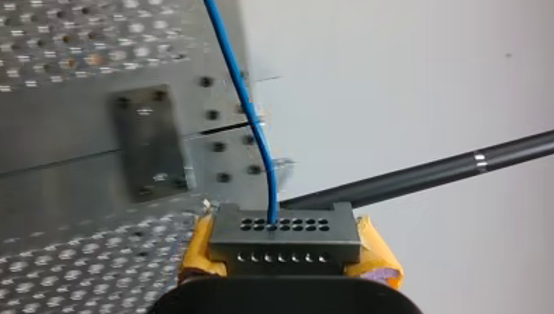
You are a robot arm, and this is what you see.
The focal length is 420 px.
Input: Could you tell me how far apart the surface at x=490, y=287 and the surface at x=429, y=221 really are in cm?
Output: 12.7
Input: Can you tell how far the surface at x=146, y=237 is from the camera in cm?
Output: 39.1
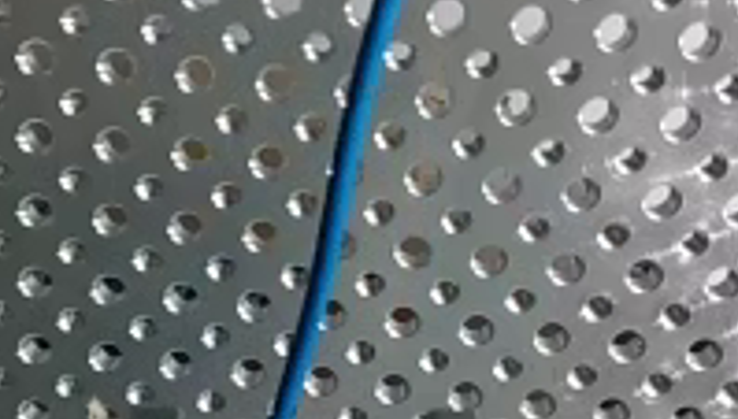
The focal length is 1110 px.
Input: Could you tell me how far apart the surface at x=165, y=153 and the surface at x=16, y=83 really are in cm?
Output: 4.1
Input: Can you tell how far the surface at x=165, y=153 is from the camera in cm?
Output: 28.6
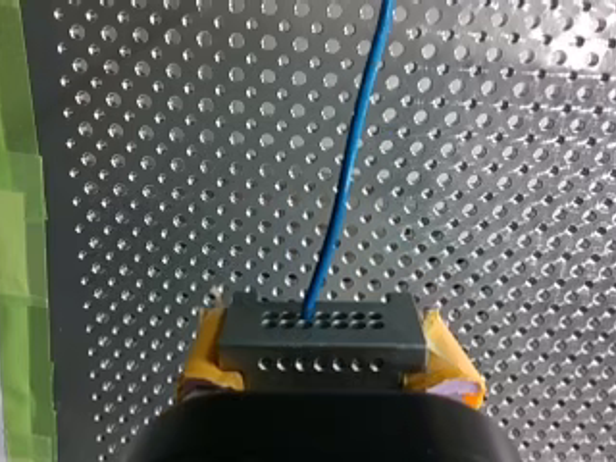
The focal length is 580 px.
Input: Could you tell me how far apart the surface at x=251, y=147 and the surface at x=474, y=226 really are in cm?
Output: 16.2
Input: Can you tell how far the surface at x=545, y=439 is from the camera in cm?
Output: 45.4
